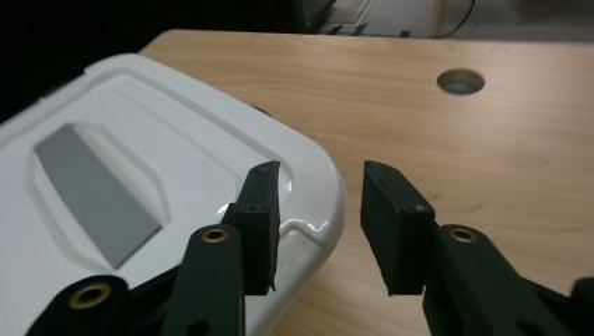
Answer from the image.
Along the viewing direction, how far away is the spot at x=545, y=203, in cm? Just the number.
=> 24.1
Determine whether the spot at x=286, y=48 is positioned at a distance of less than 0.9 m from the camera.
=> Yes
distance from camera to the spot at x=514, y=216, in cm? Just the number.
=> 24.0
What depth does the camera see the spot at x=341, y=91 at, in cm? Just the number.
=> 37.9
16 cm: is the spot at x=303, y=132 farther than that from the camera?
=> Yes
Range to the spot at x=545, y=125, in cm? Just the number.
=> 28.7
